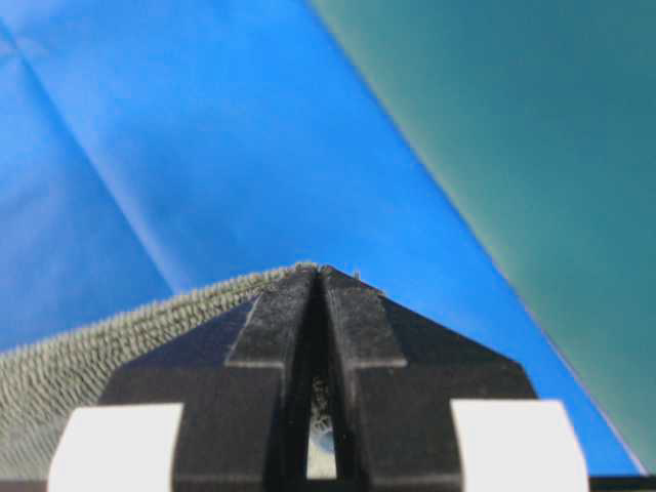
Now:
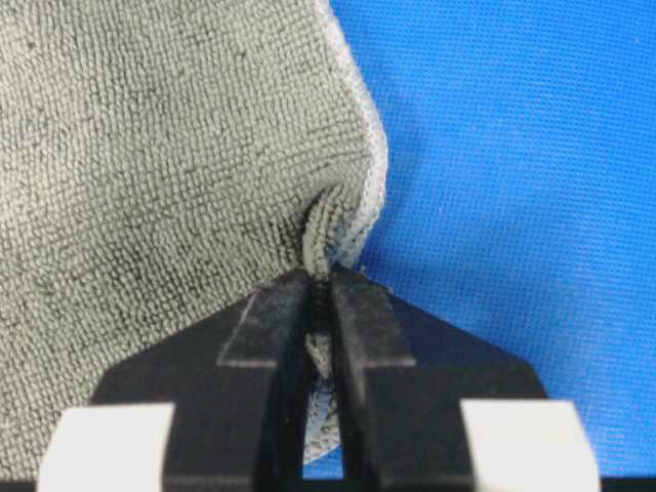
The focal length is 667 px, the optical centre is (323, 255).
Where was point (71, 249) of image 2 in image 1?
out of view
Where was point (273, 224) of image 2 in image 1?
out of view
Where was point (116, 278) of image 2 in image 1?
out of view
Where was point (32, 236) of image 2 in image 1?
out of view
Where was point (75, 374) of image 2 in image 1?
out of view
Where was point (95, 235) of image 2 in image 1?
out of view
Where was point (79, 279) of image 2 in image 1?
out of view
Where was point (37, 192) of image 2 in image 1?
out of view
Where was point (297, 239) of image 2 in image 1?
out of view
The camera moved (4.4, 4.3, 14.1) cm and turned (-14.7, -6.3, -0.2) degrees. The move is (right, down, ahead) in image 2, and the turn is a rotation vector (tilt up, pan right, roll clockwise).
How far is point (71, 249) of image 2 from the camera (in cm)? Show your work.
Match in image 1: out of view, so can't triangulate
Depth by eye ≈ 16.0 cm
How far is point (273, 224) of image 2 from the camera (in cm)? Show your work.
Match in image 1: out of view, so can't triangulate
Depth by eye ≈ 16.1 cm
